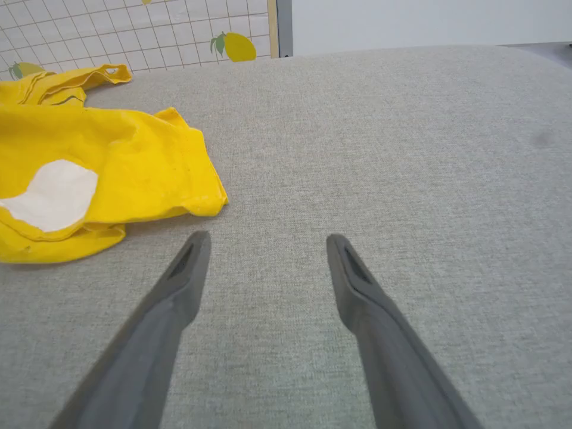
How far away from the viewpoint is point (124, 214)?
150mm

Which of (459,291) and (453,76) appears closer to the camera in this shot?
(459,291)

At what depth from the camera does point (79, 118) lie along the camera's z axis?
19.6 centimetres

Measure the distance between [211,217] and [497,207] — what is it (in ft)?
0.53

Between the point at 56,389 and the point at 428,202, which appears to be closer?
the point at 56,389

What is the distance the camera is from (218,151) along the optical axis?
0.21 m

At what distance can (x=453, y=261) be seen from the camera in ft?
0.48

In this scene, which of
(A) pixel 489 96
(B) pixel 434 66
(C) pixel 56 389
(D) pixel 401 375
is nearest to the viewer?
(D) pixel 401 375

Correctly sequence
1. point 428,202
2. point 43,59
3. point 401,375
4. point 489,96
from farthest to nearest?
point 43,59
point 489,96
point 428,202
point 401,375

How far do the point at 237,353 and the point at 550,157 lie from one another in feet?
0.78

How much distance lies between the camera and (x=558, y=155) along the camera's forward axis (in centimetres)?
21.1

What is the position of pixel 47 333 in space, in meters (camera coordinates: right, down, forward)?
(-0.111, 0.056, 0.126)

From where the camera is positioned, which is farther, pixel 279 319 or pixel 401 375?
pixel 279 319

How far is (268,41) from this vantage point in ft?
2.48

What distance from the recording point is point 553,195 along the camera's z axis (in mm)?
184

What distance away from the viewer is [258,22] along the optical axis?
2.365ft

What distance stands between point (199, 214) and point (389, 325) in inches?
4.58

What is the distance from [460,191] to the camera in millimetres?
180

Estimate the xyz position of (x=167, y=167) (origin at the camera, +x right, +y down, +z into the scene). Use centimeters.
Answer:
(-7.4, -2.9, 17.7)

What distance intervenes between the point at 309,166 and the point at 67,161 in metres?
0.17

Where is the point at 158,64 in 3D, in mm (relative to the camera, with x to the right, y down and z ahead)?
(-345, -407, 762)

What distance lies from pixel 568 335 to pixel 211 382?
146 millimetres

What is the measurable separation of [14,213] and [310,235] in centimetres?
17.4
